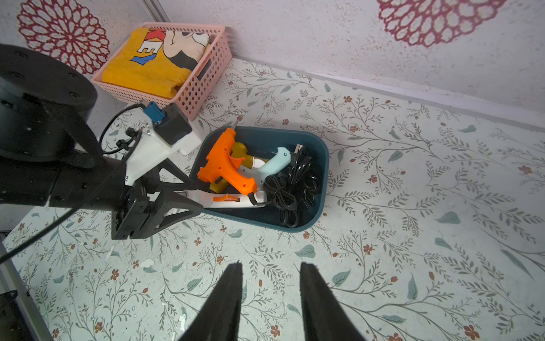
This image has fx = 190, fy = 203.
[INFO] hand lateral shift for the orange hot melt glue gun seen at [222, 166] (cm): 8.3 left
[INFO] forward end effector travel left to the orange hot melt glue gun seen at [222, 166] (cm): 22.4
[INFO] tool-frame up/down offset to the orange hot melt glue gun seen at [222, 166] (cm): 5.4 down
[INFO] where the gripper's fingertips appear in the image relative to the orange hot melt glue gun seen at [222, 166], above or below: below
